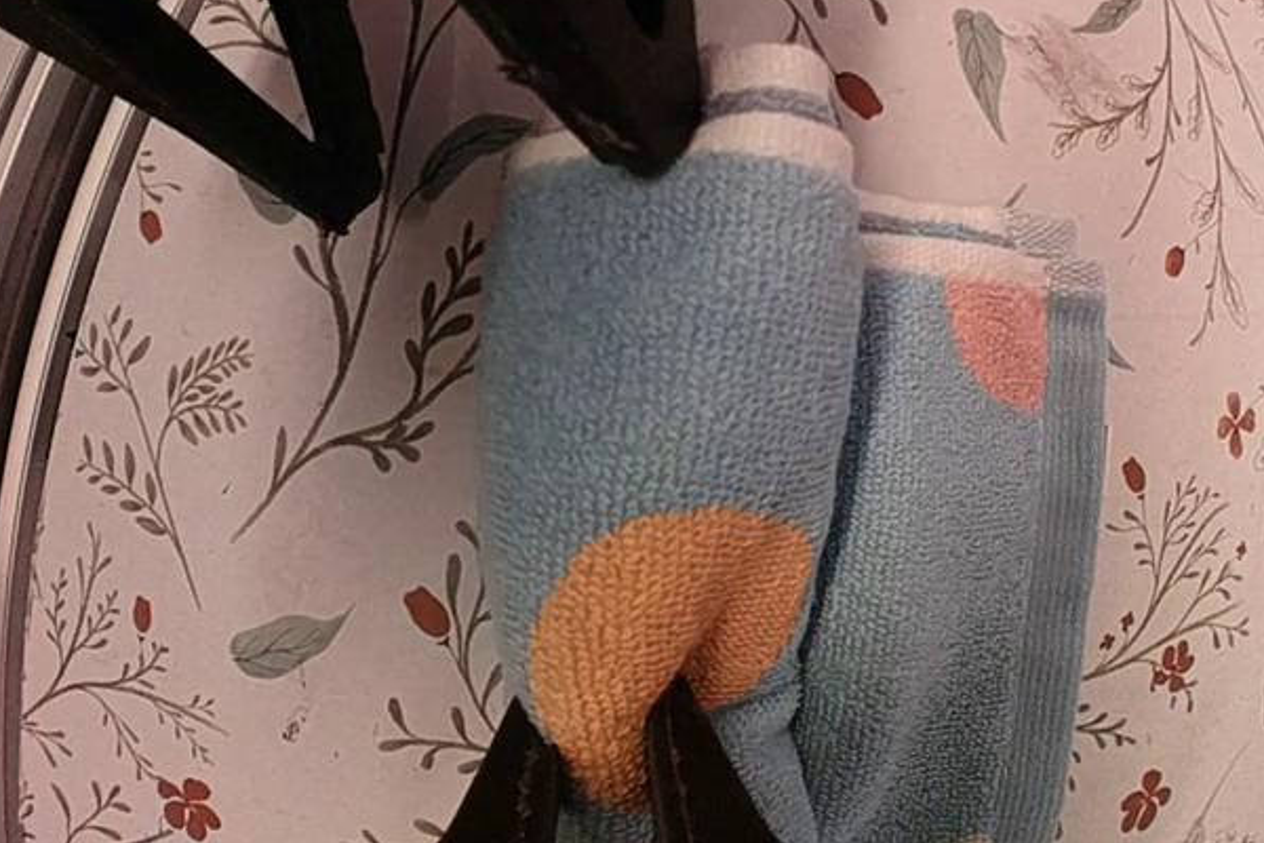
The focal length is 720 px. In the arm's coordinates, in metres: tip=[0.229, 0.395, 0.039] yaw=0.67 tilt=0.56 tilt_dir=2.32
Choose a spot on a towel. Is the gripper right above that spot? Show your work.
Towel: pixel (740, 371)
Where the gripper would land: (613, 639)
Offset right in the picture ≈ 0.017 m
Offset up in the picture ≈ 0.046 m
Picture right, in the arm's axes = (cos(yaw), sin(yaw)) = (cos(0.67), sin(0.67)) = (0.784, 0.621)
Picture up, in the arm's axes = (-sin(yaw), cos(yaw)) = (-0.621, 0.784)
Move = offset right × picture right + offset up × picture up = 0.017 × (0.784, 0.621) + 0.046 × (-0.621, 0.784) = (-0.015, 0.047) m
Goal = tip + move = (0.229, 0.395) + (-0.015, 0.047) = (0.214, 0.442) m
Length of the move = √((-0.015)² + 0.047²) = 0.049 m
Lined up (within 0.02 m)? 0.049 ≥ 0.02, so no
